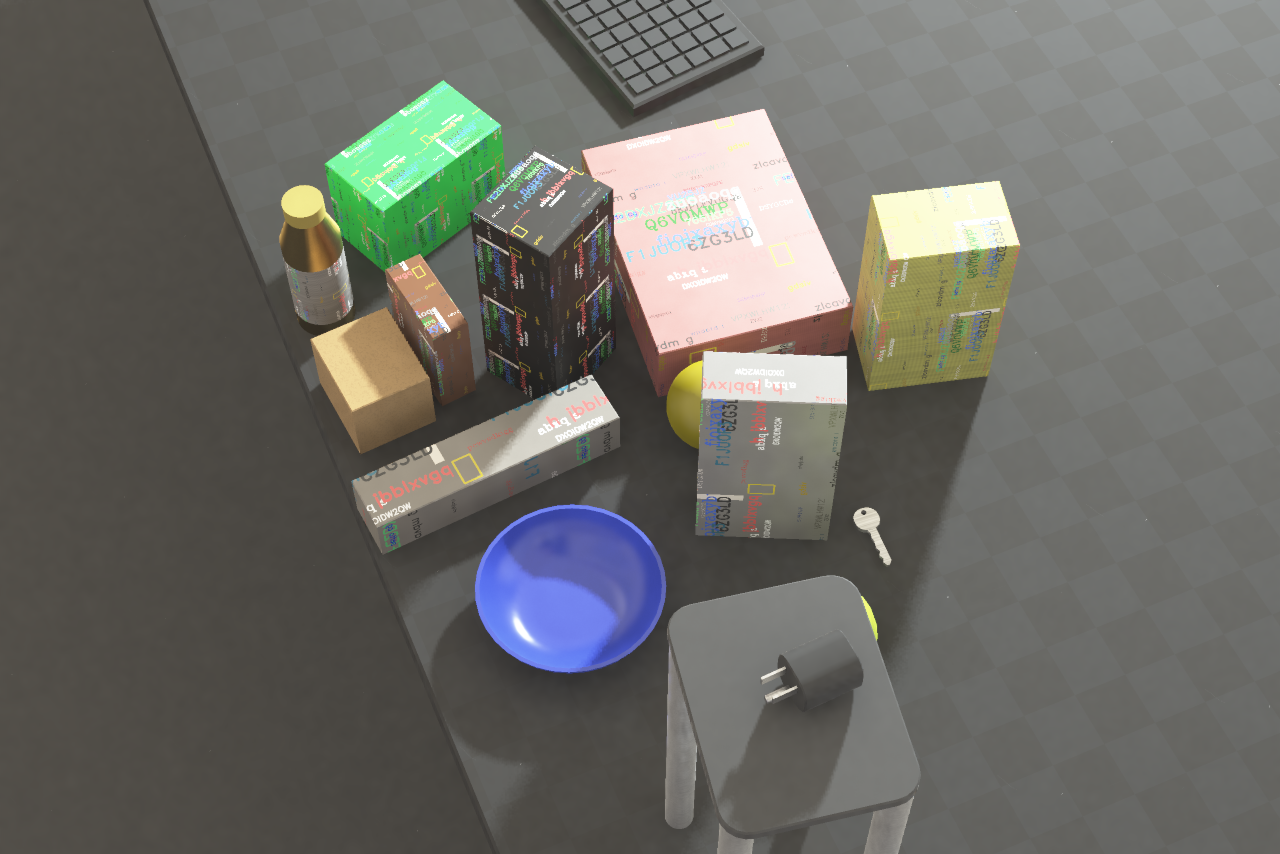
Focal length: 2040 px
Operator: Depth ordering question: the key @ 871,527 in front of the plug @ 817,671 relative to the camera? Answer yes or no.
Robot: No.
Operator: how far is the key @ 871,527 from the box @ 545,274 in real life
Tell me briefly.
Robot: approx 0.30m
Operator: Is the box @ 545,274 more distant from the camera than 0.6m? Answer yes or no.
Robot: Yes.
Operator: The spot at 313,434 is how far from the camera? Tell me briefly.
Robot: 2.27m, roughly.
Operator: In this picture, how far from the camera is the spot at 1271,196? Tell me briefly.
Robot: It's 1.64m away.
Operator: Guess how far the spot at 752,233 is from the lens. Tell me briefly.
Robot: Depth: 1.55m.
Operator: distance camera the spot at 342,504
Tell me briefly.
Robot: 2.22m from the camera.
Operator: Could you tell me how far apart the spot at 313,434 and the plug @ 817,671 really are? Tell me briefly.
Robot: 1.28m or so.
